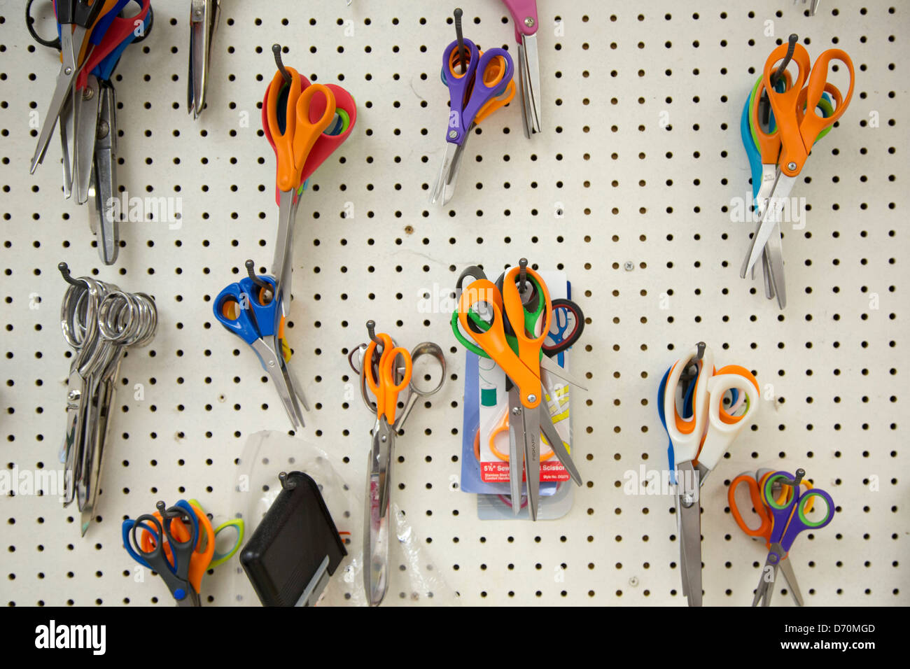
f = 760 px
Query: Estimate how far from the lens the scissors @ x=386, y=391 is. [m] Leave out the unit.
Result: 0.70
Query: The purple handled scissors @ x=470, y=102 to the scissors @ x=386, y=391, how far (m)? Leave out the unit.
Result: 0.27
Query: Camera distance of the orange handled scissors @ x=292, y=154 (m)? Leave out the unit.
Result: 0.68
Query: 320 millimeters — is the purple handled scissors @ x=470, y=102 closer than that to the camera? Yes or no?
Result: no
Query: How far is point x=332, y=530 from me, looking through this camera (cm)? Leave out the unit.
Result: 73
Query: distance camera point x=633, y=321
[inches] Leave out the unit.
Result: 29
